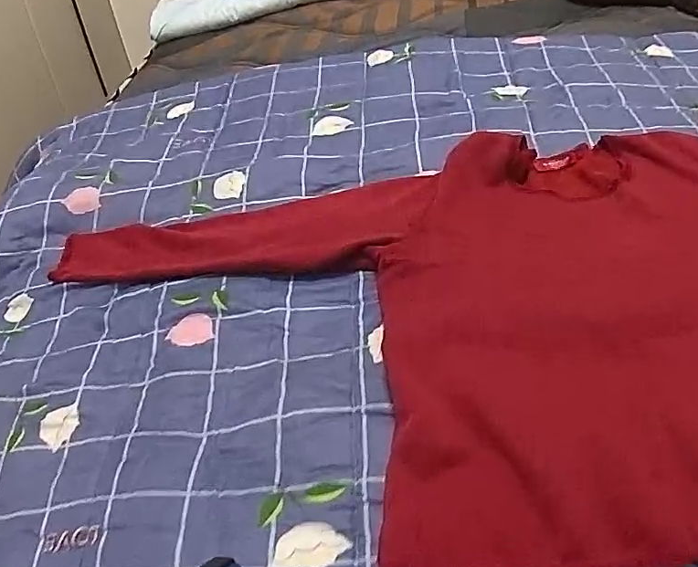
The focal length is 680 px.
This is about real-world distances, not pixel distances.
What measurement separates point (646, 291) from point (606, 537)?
0.773ft

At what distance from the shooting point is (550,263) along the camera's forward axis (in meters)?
0.589

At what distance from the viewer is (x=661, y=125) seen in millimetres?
745

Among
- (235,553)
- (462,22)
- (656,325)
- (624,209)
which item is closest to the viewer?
(235,553)

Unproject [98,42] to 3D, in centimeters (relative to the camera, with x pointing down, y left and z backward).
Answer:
(-83.6, 86.5, -210.2)

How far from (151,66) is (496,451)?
122.9cm

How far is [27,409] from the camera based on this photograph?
1.955 ft

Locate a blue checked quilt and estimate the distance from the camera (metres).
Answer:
(165, 407), 0.561 metres

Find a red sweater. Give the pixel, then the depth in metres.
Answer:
(628, 352), 0.490 metres

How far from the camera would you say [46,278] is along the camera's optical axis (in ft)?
2.518

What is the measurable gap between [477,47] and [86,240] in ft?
2.043

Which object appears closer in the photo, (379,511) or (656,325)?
(379,511)

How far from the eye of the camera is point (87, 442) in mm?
548

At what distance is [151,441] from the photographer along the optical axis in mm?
532

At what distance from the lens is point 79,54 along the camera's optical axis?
1.976m

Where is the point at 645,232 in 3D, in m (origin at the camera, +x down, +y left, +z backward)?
(-0.055, -0.277, -0.601)

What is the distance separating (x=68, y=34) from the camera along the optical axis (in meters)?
1.909

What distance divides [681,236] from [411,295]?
0.263 m

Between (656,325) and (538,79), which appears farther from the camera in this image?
(538,79)
